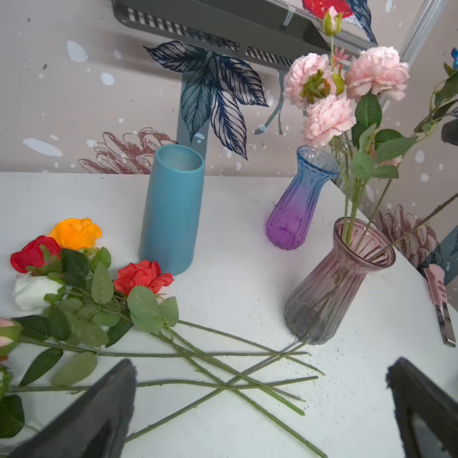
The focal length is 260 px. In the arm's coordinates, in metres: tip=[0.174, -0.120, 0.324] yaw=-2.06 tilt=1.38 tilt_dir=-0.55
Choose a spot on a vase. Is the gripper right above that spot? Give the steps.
Vase: pixel (317, 304)
Where the gripper would land: below the image
Gap right in the image ≈ 0.177 m
Gap up in the image ≈ 0.219 m
Image right, in the arm's axes = (cos(yaw), sin(yaw)) = (cos(-2.06), sin(-2.06)) = (-0.470, -0.883)
Image up, in the arm's axes = (-sin(yaw), cos(yaw)) = (0.883, -0.470)
Move = gap right · image right + gap up · image up = 0.177 · (-0.470, -0.883) + 0.219 · (0.883, -0.470) = (0.110, -0.259) m
Goal = tip + move = (0.174, -0.120) + (0.110, -0.259) = (0.284, -0.379) m
Distance to move = √(0.110² + (-0.259)²) = 0.281 m
Lined up (within 0.02 m)? 0.281 ≥ 0.02, so no
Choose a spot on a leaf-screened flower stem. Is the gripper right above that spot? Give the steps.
Leaf-screened flower stem: pixel (15, 388)
Where the gripper would land: below the image
Gap right in the image ≈ -0.200 m
Gap up in the image ≈ 0.086 m
Image right, in the arm's axes = (cos(yaw), sin(yaw)) = (cos(-2.06), sin(-2.06)) = (-0.470, -0.883)
Image up, in the arm's axes = (-sin(yaw), cos(yaw)) = (0.883, -0.470)
Move = gap right · image right + gap up · image up = -0.200 · (-0.470, -0.883) + 0.086 · (0.883, -0.470) = (0.170, 0.136) m
Goal = tip + move = (0.174, -0.120) + (0.170, 0.136) = (0.344, 0.016) m
Distance to move = √(0.170² + 0.136²) = 0.218 m
Lined up (within 0.02 m)? 0.218 ≥ 0.02, so no
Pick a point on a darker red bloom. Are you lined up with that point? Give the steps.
Darker red bloom: pixel (27, 258)
Where the gripper would land: below the image
Gap right in the image ≈ -0.271 m
Gap up in the image ≈ 0.230 m
Image right, in the arm's axes = (cos(yaw), sin(yaw)) = (cos(-2.06), sin(-2.06)) = (-0.470, -0.883)
Image up, in the arm's axes = (-sin(yaw), cos(yaw)) = (0.883, -0.470)
Move = gap right · image right + gap up · image up = -0.271 · (-0.470, -0.883) + 0.230 · (0.883, -0.470) = (0.330, 0.131) m
Goal = tip + move = (0.174, -0.120) + (0.330, 0.131) = (0.504, 0.011) m
Distance to move = √(0.330² + 0.131²) = 0.355 m
Lined up (within 0.02 m)? 0.355 ≥ 0.02, so no
